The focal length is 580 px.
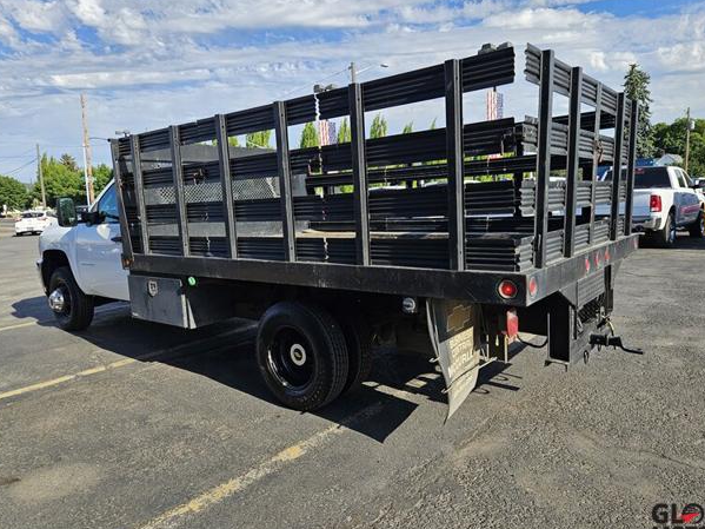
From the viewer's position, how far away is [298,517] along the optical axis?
3024mm

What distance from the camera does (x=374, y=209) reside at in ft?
11.6

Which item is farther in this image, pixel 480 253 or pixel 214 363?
pixel 214 363

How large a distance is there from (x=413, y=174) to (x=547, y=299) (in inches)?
51.2

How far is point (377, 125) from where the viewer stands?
809 centimetres

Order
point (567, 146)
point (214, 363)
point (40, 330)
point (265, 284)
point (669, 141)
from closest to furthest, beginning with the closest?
point (567, 146) < point (265, 284) < point (214, 363) < point (40, 330) < point (669, 141)

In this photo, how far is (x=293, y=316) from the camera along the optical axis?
4.28m

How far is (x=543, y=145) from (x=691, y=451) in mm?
2117

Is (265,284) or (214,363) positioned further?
(214,363)

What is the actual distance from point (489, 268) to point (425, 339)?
3.76 ft

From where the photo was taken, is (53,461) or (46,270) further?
(46,270)

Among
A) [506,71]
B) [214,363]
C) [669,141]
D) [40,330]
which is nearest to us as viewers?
[506,71]

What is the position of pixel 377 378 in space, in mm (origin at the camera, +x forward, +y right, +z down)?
(5074, 218, 1005)

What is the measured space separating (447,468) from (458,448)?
28 cm

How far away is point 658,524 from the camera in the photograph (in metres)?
2.84

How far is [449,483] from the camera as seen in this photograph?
3.28 meters

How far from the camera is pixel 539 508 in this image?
301 centimetres

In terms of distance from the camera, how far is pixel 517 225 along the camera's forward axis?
164 inches

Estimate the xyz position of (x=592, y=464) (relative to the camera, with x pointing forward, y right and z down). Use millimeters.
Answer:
(3428, 1434, 1195)

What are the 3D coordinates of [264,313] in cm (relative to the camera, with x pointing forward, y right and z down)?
(472, -72, 40)

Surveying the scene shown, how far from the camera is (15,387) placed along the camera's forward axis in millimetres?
5413

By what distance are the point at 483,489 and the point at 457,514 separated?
0.95 ft

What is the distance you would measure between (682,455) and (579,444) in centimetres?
58
